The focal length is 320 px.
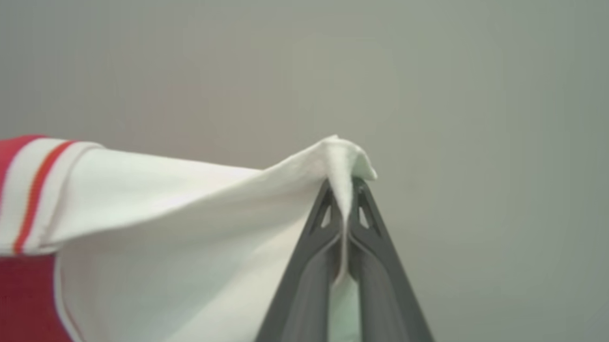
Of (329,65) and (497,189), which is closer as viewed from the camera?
(329,65)

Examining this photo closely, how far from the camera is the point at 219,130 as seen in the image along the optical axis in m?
0.265

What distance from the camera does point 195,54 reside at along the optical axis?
0.786 feet

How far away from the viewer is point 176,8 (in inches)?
8.92

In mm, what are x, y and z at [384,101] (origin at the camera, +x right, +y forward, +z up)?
(60, 235, 52)

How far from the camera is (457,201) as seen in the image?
264 millimetres

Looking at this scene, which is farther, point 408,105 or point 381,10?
point 408,105

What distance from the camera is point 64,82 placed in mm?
265

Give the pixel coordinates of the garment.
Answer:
[178,236]

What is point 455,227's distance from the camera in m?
0.277

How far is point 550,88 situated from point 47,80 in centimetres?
38.8

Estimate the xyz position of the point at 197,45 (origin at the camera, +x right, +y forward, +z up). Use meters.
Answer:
(-0.078, 0.236, 0.092)

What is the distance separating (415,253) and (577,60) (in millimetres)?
202

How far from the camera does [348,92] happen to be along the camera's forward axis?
23.5cm

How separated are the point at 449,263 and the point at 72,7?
0.375 m

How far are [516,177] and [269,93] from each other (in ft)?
0.690

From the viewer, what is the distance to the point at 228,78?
24.4cm

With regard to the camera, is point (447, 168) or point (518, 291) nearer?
point (447, 168)
